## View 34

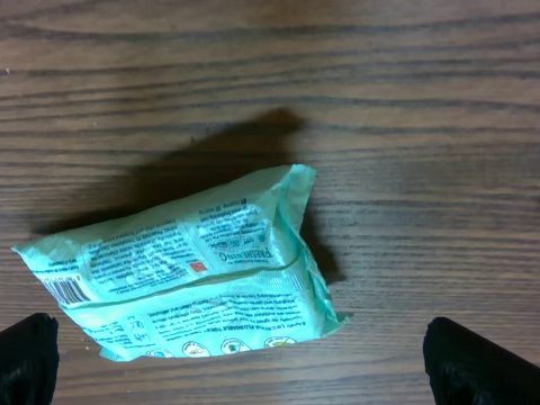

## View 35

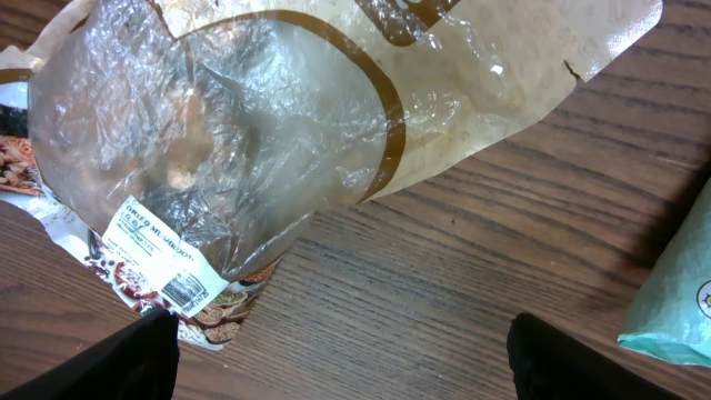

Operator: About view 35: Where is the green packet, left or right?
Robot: right
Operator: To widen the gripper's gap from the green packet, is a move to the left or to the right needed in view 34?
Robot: right
